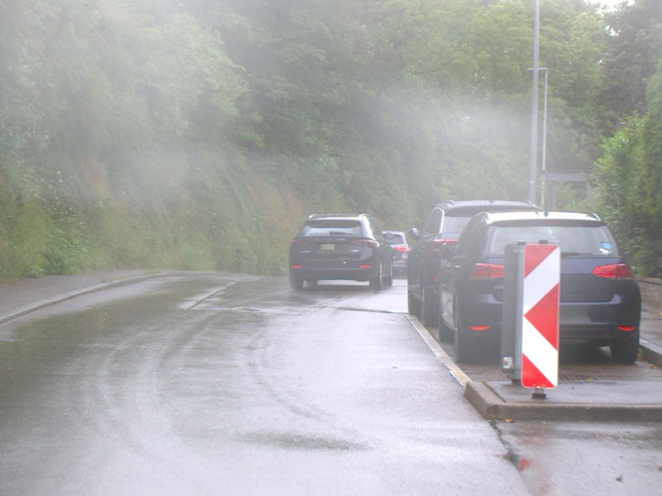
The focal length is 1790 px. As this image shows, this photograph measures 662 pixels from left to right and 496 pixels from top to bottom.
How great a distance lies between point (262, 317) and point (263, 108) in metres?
59.5

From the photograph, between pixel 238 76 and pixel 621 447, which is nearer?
pixel 621 447

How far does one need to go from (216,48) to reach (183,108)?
7030mm

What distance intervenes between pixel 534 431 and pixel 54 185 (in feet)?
71.1

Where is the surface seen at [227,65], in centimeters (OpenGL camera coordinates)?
(-363, 641, -6297)

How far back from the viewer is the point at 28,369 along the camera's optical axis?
3275 centimetres

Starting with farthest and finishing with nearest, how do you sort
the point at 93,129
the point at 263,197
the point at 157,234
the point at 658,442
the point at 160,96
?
1. the point at 263,197
2. the point at 160,96
3. the point at 157,234
4. the point at 93,129
5. the point at 658,442

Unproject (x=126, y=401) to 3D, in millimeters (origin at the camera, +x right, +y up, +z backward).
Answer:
(-1592, -1191, -13921)

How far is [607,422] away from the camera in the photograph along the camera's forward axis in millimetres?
12354

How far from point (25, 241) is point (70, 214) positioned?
8.89 m

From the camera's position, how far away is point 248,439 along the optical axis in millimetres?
12555

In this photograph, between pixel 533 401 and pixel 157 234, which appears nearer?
pixel 533 401

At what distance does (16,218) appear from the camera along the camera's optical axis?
32.0 m

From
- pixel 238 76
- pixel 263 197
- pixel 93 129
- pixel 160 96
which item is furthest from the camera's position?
pixel 263 197

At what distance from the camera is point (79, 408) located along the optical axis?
43.5 feet

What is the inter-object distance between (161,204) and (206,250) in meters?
4.16

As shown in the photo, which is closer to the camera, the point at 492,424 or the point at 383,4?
the point at 492,424

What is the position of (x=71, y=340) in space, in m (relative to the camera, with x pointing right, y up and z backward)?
(-6.00, -2.13, -41.28)

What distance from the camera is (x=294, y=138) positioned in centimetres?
7431

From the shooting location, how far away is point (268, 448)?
11.1 meters

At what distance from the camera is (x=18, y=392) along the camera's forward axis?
32.6 meters

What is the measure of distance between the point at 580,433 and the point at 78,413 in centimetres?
358

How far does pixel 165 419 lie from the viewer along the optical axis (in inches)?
499
